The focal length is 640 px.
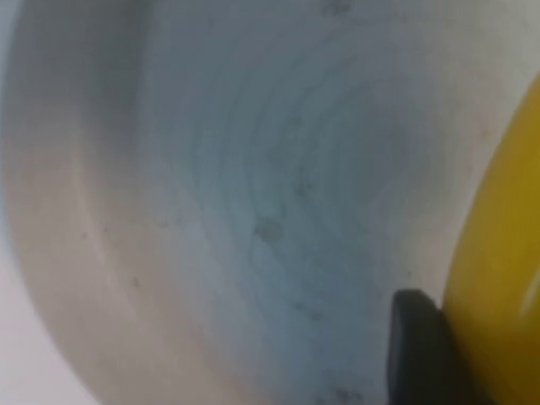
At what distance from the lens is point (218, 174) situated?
0.532 feet

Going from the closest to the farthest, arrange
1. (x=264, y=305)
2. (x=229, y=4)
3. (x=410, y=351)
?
(x=410, y=351)
(x=229, y=4)
(x=264, y=305)

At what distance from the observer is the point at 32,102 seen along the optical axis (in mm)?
162

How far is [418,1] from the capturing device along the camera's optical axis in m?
0.143

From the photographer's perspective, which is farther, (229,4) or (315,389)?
(315,389)

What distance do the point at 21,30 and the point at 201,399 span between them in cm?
10.6

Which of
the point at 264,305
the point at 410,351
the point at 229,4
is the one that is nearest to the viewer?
the point at 410,351

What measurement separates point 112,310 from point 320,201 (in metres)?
0.065

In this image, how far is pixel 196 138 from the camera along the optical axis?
0.525ft

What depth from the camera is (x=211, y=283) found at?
0.562 ft

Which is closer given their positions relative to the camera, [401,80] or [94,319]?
[401,80]

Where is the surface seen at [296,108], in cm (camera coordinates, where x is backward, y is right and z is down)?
(-15.6, 0.6, -2.3)

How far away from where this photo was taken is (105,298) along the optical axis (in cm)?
17.4

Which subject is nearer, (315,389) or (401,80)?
(401,80)

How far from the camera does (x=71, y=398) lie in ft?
0.607

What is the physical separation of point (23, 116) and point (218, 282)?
65 millimetres

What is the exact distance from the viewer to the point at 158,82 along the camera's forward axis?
0.157 m

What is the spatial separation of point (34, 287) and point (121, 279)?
0.026m

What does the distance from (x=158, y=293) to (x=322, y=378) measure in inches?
2.00

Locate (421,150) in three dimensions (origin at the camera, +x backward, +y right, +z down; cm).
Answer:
(-15.6, 3.7, -1.3)

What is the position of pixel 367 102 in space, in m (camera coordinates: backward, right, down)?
(-0.153, 0.023, -0.024)

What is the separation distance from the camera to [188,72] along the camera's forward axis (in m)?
0.156

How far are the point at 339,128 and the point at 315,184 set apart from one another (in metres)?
0.016
